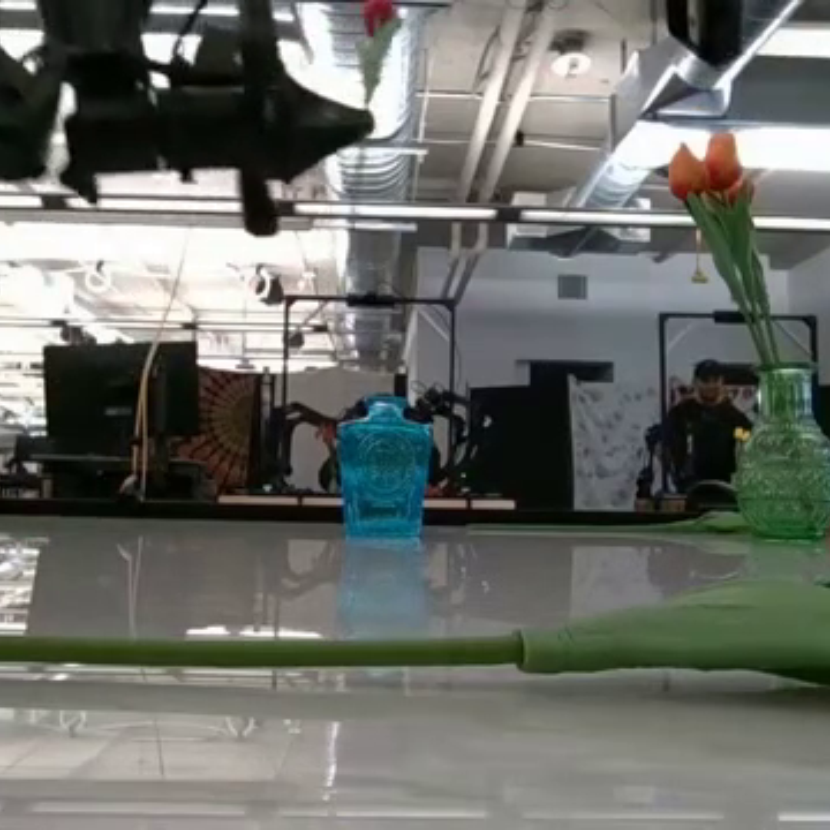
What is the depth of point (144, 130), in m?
0.502
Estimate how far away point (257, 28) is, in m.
0.457
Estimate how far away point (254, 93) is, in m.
0.482
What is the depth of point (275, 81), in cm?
47.7
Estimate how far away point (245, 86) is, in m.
0.482
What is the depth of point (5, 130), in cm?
46.8
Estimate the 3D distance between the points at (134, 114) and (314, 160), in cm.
12.8
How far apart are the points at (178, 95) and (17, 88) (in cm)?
9.9
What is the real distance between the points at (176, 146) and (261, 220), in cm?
9.8
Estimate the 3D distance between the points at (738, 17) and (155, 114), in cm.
36.0
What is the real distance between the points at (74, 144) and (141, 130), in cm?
4.4
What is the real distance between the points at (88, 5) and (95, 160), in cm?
9.9
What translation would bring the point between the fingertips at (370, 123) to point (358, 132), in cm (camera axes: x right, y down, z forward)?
-0.8, 1.0, -0.7
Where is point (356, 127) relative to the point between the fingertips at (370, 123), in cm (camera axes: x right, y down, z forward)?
-1.0, 0.8, -1.3
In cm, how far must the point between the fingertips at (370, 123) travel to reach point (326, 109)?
3.7
